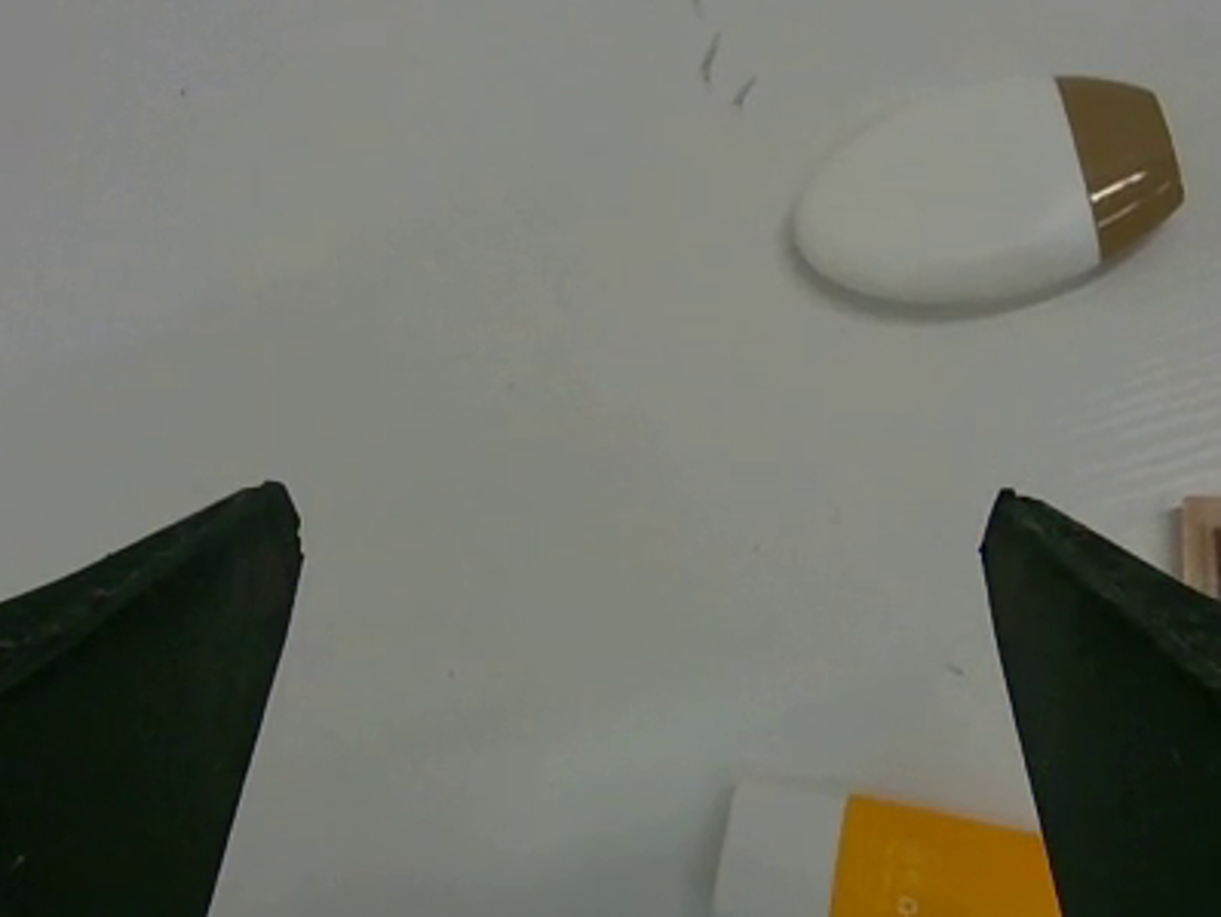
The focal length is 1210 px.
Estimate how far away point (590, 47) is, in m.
0.387
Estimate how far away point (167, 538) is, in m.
0.124
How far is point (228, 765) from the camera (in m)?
0.129
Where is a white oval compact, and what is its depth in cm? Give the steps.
Position in the image: (989, 194)
Edges: (793, 231), (1180, 163)
Apparent size = √((1180 - 793)² + (231 - 163)²) = 393 px
Physical size ≈ 10.2 cm
Distance = focal length · physical size / apparent size = 1210 · 10.2 / 393 = 31.4 cm
